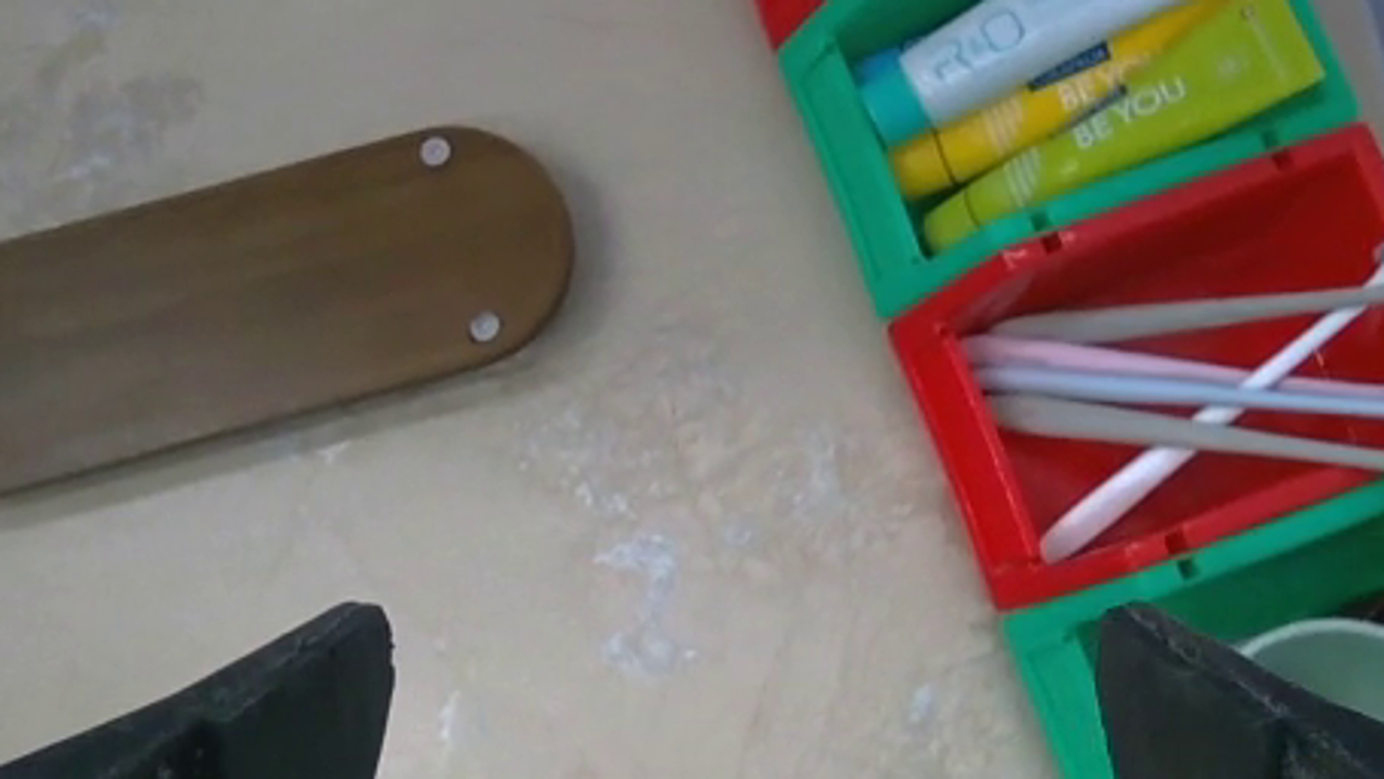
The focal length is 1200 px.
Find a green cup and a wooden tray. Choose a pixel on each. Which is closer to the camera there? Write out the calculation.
Green cup: at (1376, 670), depth ≈ 35.8 cm
Wooden tray: at (369, 272), depth ≈ 47.4 cm
Compare the depths: 35.8 < 47.4
Closer to the camera: green cup
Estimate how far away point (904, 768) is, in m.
0.473
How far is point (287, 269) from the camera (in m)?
0.474
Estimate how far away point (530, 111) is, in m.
0.511
